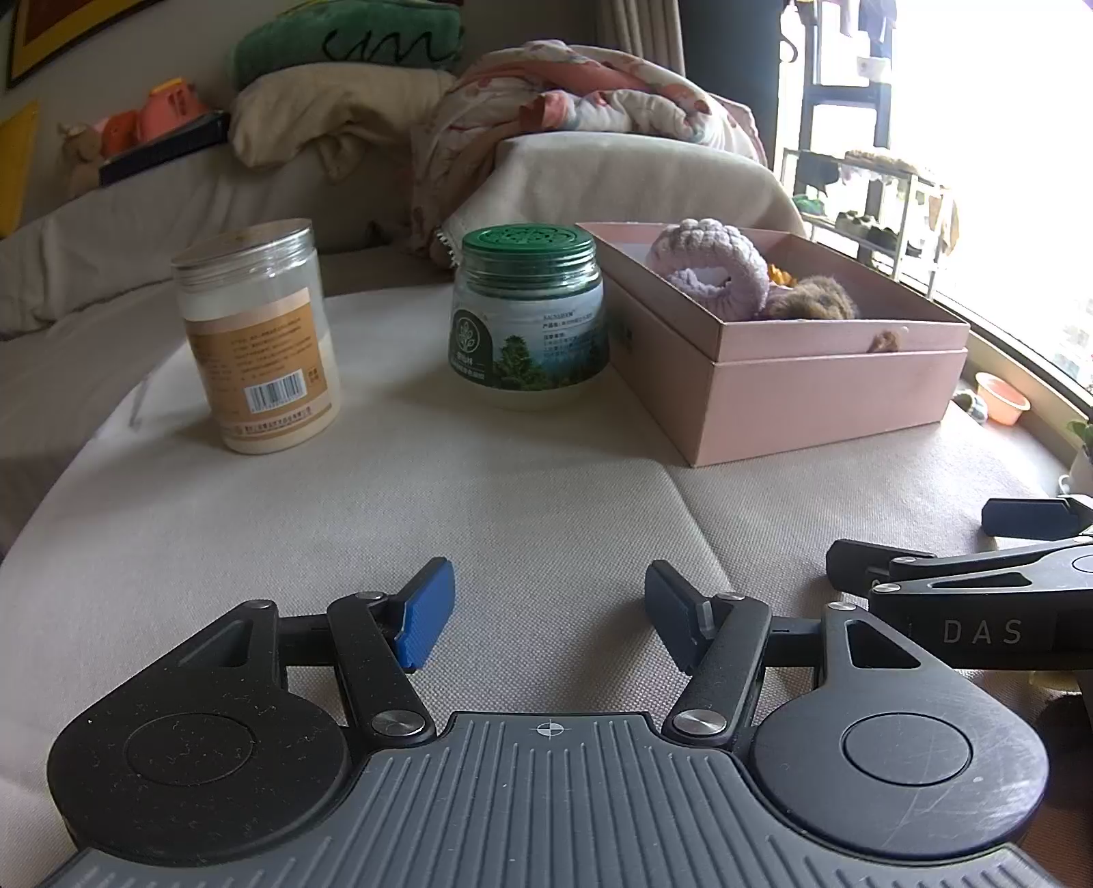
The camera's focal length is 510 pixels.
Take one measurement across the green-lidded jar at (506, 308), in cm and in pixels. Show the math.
Actual size ≈ 7.4 cm
Edge pixels: (451, 308), (606, 308)
Size in the image = 606 − 451 = 155 px
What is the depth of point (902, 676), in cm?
6.1
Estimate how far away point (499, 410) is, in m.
0.25
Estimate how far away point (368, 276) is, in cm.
66.4
